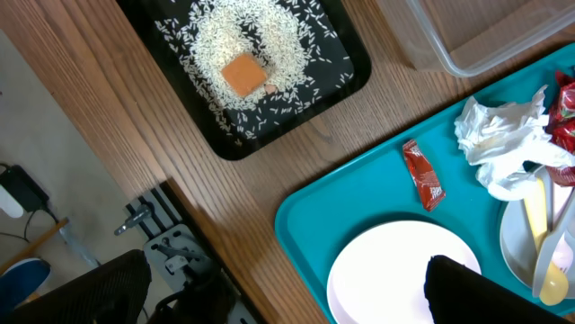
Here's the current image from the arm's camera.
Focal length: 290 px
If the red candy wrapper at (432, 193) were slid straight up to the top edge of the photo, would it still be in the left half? No
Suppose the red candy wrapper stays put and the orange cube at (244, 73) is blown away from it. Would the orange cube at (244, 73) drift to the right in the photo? No
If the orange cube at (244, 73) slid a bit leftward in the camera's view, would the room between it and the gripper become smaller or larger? Larger
